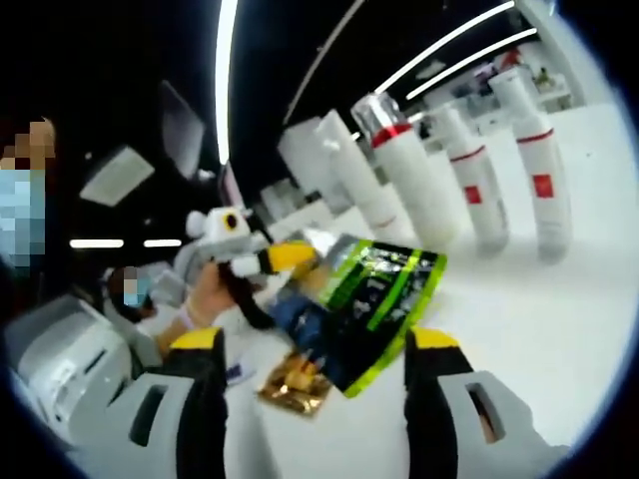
Looking at this photo, what's the depth of the gold sachet? Roughly is fine. Say it as you would aloud.
One hundred twenty-nine millimetres.
For this photo, is the point at column 230, row 242 or the point at column 234, row 350 closer to the camera?
The point at column 234, row 350.
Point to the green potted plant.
Not in the image.
